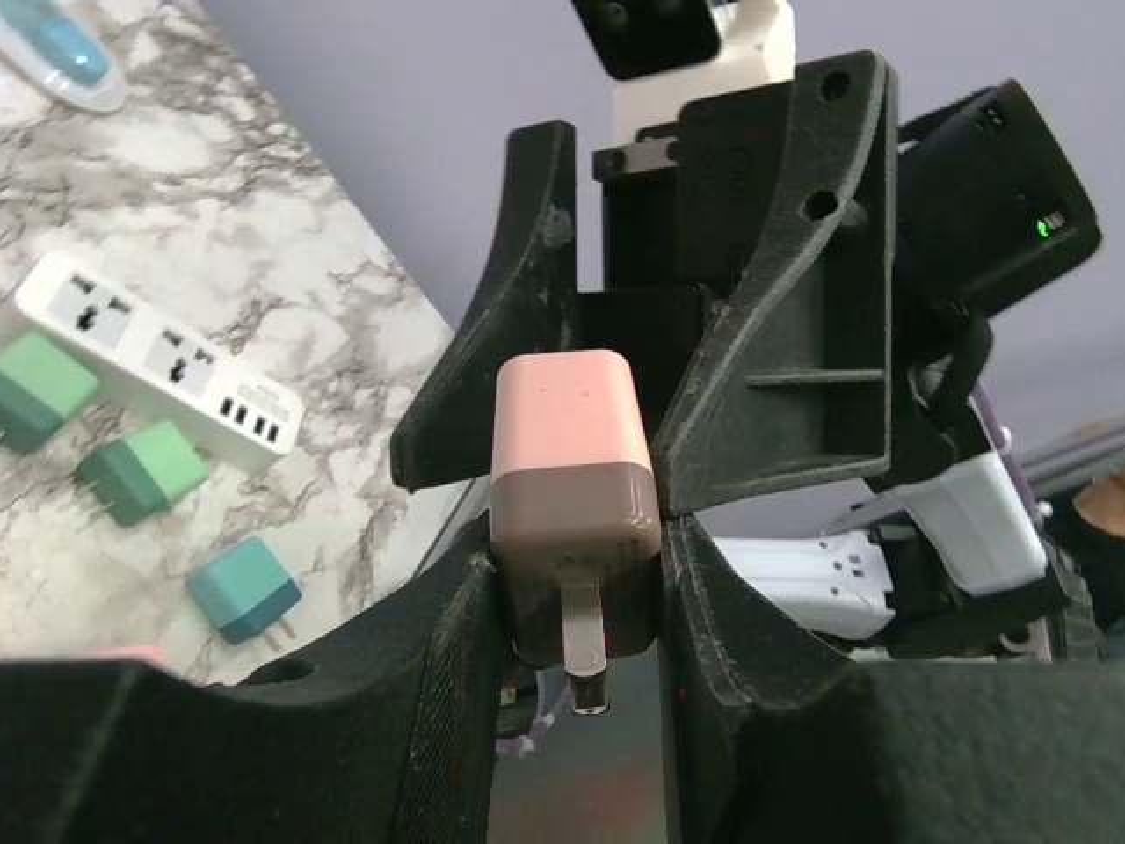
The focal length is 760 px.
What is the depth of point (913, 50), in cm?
56.7
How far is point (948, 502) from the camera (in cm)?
40.7
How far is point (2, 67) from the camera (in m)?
0.44
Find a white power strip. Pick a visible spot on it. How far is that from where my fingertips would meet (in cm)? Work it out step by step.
Where the fingertips would meet: pixel (586, 526), depth ≈ 14.9 cm
White power strip: pixel (169, 373), depth ≈ 41.8 cm
Ahead = object depth - fingertip depth = 41.8 - 14.9 = 26.9 cm
Right of the fingertips ≈ -24.4 cm
Down from the fingertips ≈ -5.1 cm
Total distance = sqrt(ahead^2 + right^2 + down^2) = sqrt(26.9^2 + (-24.4)^2 + (-5.1)^2) = 36.7 cm
